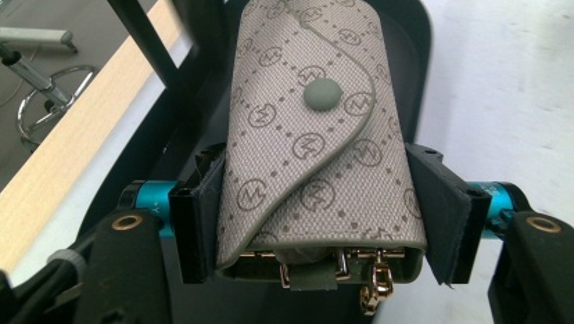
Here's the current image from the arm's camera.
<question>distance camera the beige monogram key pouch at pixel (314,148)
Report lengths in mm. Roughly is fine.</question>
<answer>77 millimetres</answer>
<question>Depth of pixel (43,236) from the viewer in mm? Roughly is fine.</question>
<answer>187 millimetres</answer>
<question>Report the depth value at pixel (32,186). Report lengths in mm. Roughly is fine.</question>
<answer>221 millimetres</answer>
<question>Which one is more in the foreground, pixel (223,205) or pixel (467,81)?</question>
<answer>pixel (223,205)</answer>
